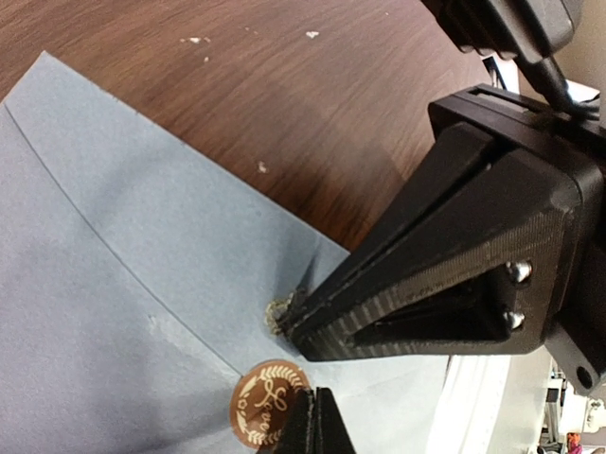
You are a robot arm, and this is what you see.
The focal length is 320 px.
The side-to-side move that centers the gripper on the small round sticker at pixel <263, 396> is 15 mm to the left.
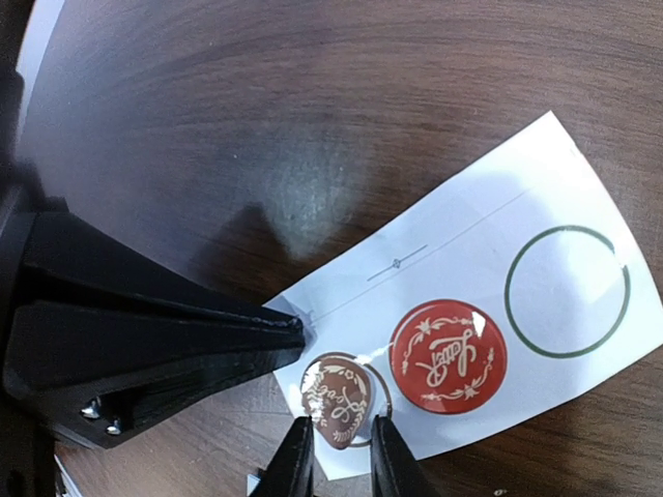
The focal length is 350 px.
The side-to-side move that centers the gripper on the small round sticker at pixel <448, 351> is 28 mm to the right.
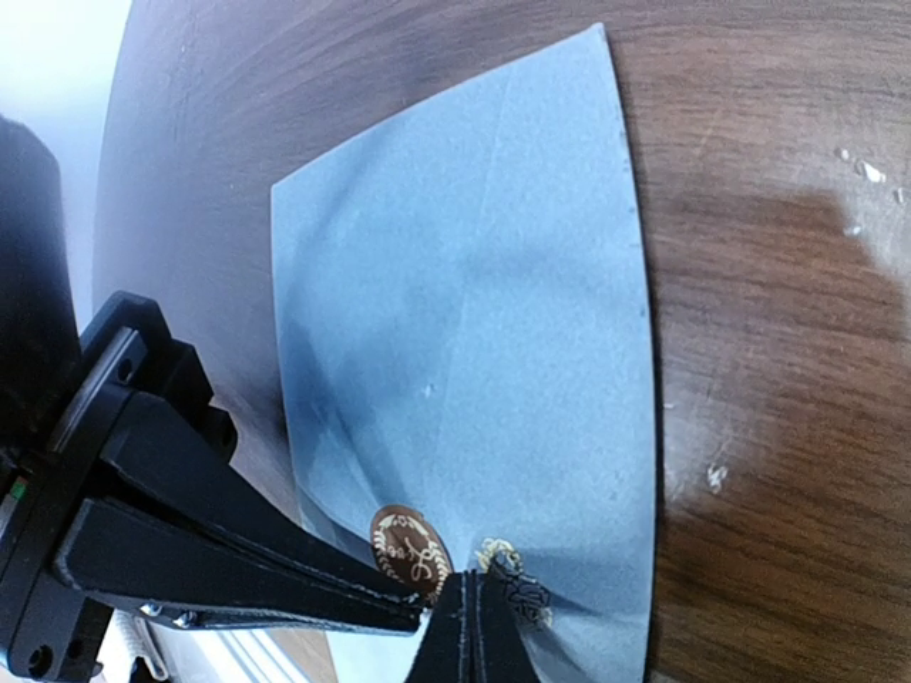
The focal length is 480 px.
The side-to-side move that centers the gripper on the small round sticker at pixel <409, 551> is 15 mm to the left.
